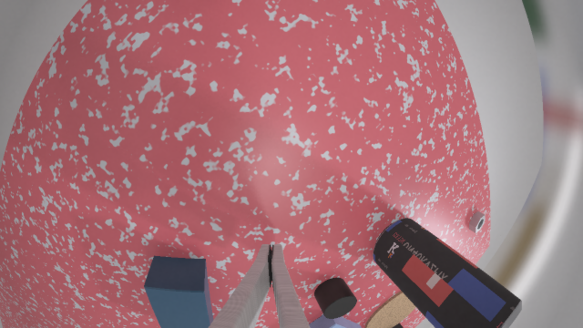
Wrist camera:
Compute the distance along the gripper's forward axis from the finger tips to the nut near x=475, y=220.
roughly 84 mm
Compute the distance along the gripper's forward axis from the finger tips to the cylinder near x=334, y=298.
roughly 12 mm
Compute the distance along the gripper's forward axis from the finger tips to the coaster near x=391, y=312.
roughly 75 mm
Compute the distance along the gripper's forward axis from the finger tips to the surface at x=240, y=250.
roughly 8 mm
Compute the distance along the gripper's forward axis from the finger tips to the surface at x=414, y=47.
roughly 20 mm
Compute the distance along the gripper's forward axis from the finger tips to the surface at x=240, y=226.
roughly 6 mm
